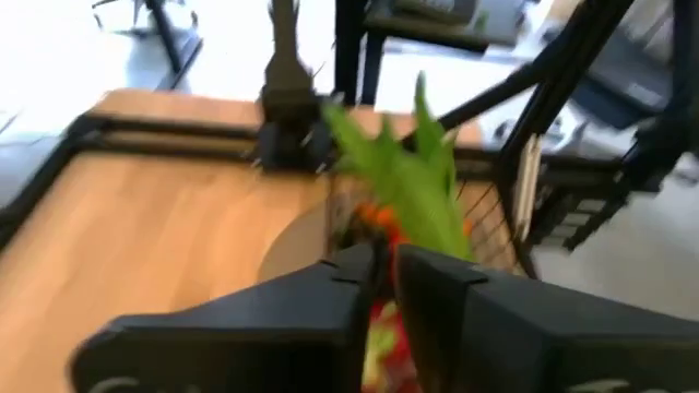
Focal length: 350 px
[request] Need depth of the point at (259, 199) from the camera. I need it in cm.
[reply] Its depth is about 58.2 cm.
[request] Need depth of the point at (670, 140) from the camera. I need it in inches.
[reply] 21.1 in, roughly.
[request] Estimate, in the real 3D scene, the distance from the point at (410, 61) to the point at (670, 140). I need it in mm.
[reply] It comes to 1927 mm.
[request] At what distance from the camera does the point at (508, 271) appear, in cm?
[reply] Somewhere near 52.4 cm.
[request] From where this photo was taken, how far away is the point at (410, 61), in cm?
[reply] It's roughly 228.2 cm from the lens.
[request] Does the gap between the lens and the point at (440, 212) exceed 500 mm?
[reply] Nope.
